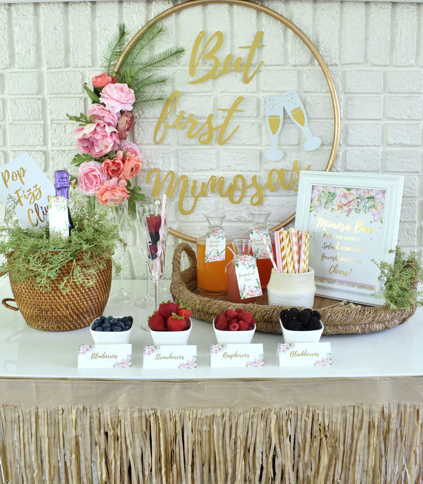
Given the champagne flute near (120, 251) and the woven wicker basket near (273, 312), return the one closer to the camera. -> The woven wicker basket
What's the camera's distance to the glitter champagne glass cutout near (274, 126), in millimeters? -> 1642 millimeters
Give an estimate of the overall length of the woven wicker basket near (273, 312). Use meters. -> 0.493 meters
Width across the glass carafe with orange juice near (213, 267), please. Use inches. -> 2.7 inches
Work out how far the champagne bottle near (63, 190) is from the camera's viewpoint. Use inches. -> 54.8 inches
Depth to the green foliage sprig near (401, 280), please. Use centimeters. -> 139.3 centimeters
